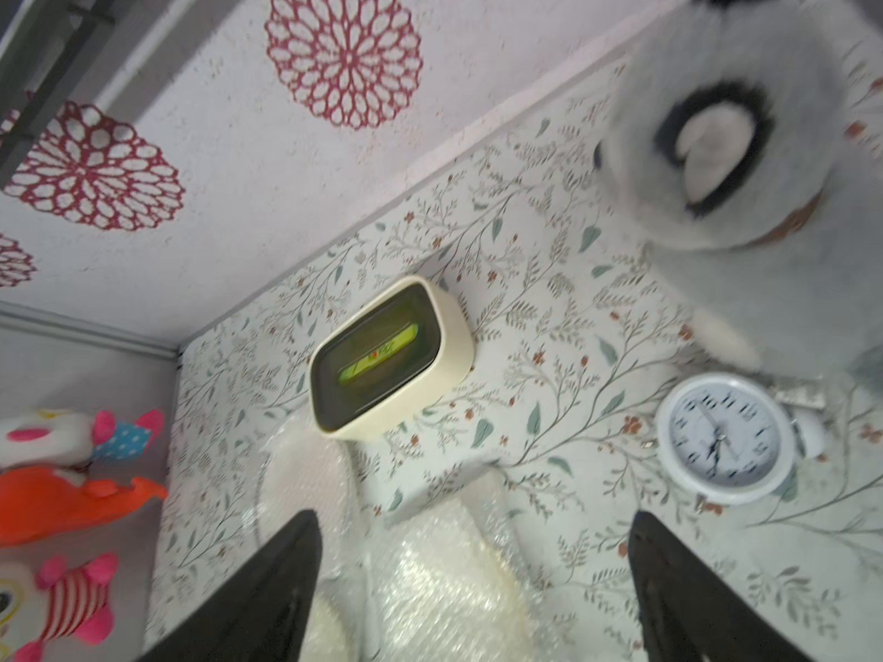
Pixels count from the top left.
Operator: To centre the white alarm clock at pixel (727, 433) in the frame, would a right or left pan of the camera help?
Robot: Right.
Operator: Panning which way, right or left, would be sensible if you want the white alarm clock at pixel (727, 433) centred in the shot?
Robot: Right.
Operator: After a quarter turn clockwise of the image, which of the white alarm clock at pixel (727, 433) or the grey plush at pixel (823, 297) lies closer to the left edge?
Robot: The white alarm clock.
